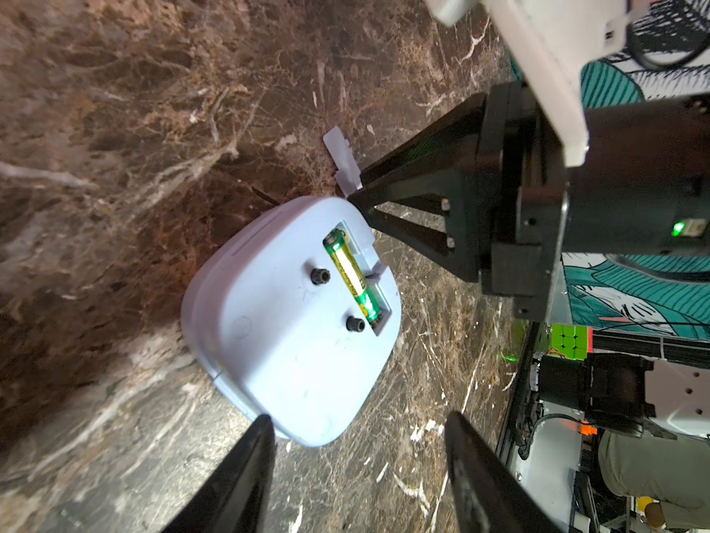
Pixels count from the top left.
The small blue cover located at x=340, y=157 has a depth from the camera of 7.4 inches.
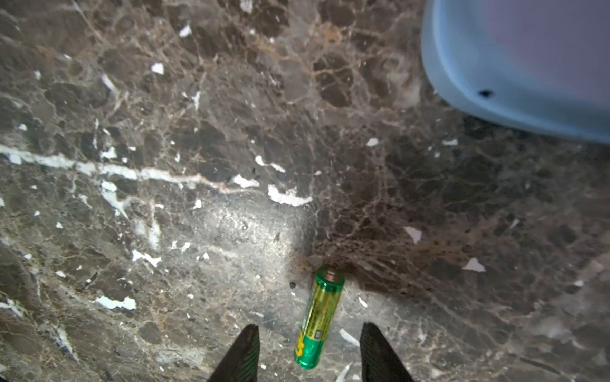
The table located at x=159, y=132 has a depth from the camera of 4.5 inches.
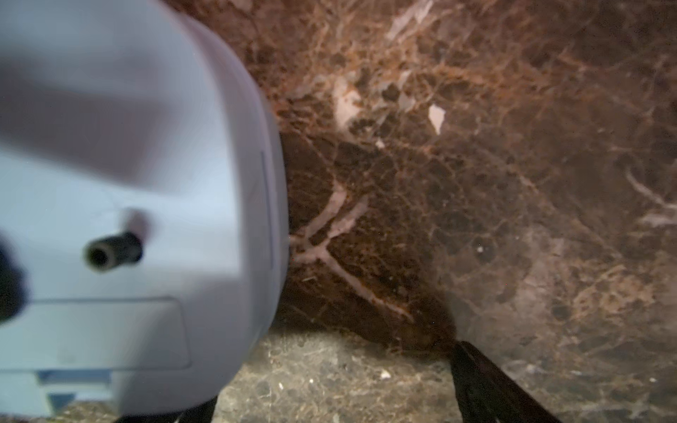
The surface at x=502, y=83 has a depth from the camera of 3.1 inches.
